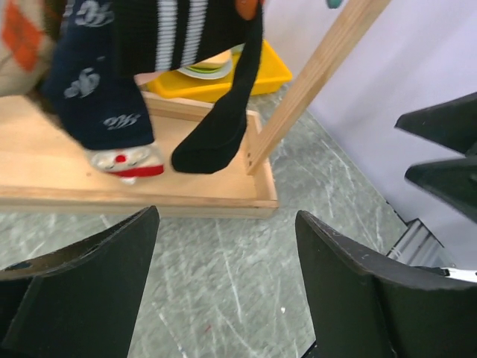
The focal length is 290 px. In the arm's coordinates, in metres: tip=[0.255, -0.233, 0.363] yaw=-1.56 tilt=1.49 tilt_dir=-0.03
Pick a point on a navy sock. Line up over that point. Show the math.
Navy sock: pixel (100, 97)
Going straight down, the gripper lands at: (141, 320)
Gap right in the image ≈ -0.090 m
Gap up in the image ≈ 0.117 m
Image right, in the arm's axes = (cos(yaw), sin(yaw)) = (cos(-1.56), sin(-1.56)) = (0.011, -1.000)
Image up, in the arm's axes = (-sin(yaw), cos(yaw)) = (1.000, 0.011)
Move = gap right × image right + gap up × image up = -0.090 × (0.011, -1.000) + 0.117 × (1.000, 0.011) = (0.116, 0.091) m
Goal = tip + move = (0.255, -0.233) + (0.116, 0.091) = (0.371, -0.142) m
Distance to move = √(0.116² + 0.091²) = 0.147 m
Lined up before the move (within 0.02 m)? 0.147 ≥ 0.02, so no
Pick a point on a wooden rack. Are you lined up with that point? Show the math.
Wooden rack: pixel (75, 190)
Going straight down, the gripper lands at: (141, 320)
Gap right in the image ≈ -0.130 m
Gap up in the image ≈ 0.156 m
Image right, in the arm's axes = (cos(yaw), sin(yaw)) = (cos(-1.56), sin(-1.56)) = (0.011, -1.000)
Image up, in the arm's axes = (-sin(yaw), cos(yaw)) = (1.000, 0.011)
Move = gap right × image right + gap up × image up = -0.130 × (0.011, -1.000) + 0.156 × (1.000, 0.011) = (0.155, 0.132) m
Goal = tip + move = (0.255, -0.233) + (0.155, 0.132) = (0.410, -0.101) m
Distance to move = √(0.155² + 0.132²) = 0.204 m
Lined up (within 0.02 m)? 0.204 ≥ 0.02, so no
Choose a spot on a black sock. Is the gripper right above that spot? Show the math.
Black sock: pixel (216, 134)
Going straight down, the gripper lands at: (141, 320)
Gap right in the image ≈ 0.005 m
Gap up in the image ≈ 0.097 m
Image right, in the arm's axes = (cos(yaw), sin(yaw)) = (cos(-1.56), sin(-1.56)) = (0.011, -1.000)
Image up, in the arm's axes = (-sin(yaw), cos(yaw)) = (1.000, 0.011)
Move = gap right × image right + gap up × image up = 0.005 × (0.011, -1.000) + 0.097 × (1.000, 0.011) = (0.097, -0.004) m
Goal = tip + move = (0.255, -0.233) + (0.097, -0.004) = (0.352, -0.237) m
Distance to move = √(0.097² + (-0.004)²) = 0.097 m
Lined up (within 0.02 m)? 0.097 ≥ 0.02, so no
